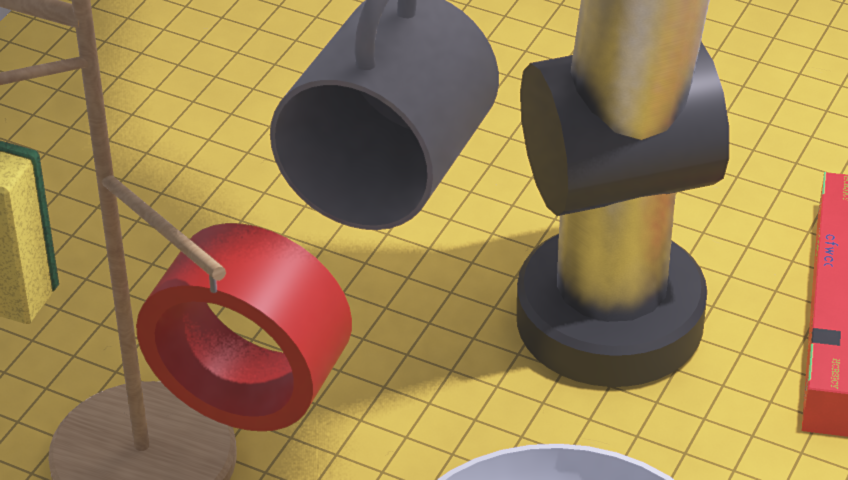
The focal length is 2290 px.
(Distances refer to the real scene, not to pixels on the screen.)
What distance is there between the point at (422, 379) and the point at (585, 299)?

0.11 meters.

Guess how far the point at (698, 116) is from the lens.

1.27 meters.

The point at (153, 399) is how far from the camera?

1.35 meters.

